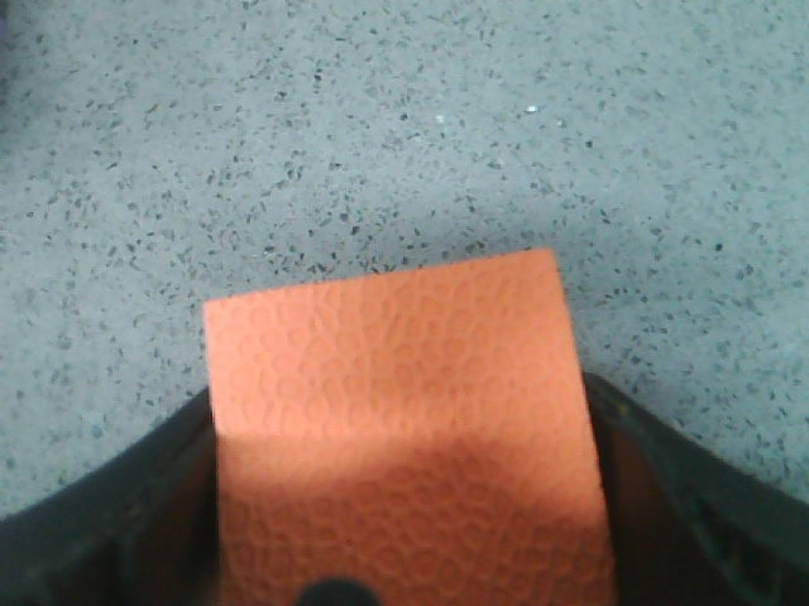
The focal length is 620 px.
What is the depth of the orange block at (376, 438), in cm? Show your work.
Physical size ≈ 5.6 cm
Edges: (218, 448), (589, 426)
Apparent size = sqrt((589 - 218)^2 + (448 - 426)^2) = 372 px
Depth = focal length * physical size / apparent size = 620 * 5.6 / 372 = 9.3 cm
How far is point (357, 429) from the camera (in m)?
0.09
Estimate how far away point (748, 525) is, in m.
0.07
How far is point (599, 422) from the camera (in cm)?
9.7
